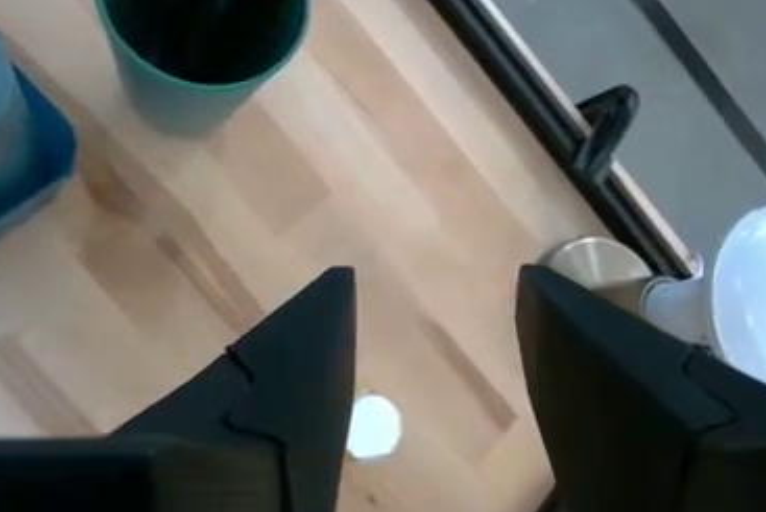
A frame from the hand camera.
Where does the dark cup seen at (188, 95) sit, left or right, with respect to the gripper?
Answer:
left
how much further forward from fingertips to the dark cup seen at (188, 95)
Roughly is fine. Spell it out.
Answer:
eighteen centimetres
